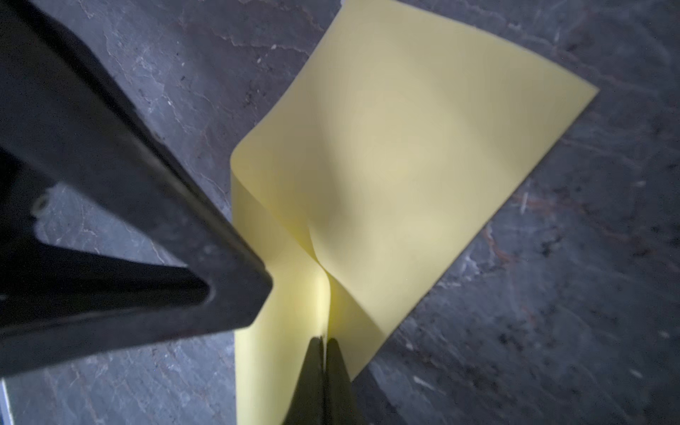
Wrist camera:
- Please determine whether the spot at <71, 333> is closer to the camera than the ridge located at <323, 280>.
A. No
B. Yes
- B.
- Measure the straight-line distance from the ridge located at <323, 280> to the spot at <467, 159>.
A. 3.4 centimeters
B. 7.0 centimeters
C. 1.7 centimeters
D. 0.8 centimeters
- B.
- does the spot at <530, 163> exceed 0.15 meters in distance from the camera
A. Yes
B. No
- B.
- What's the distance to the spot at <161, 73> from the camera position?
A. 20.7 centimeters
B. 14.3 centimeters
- B.
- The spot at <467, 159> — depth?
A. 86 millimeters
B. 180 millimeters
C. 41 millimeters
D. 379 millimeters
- A.
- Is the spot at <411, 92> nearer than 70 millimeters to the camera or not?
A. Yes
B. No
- B.
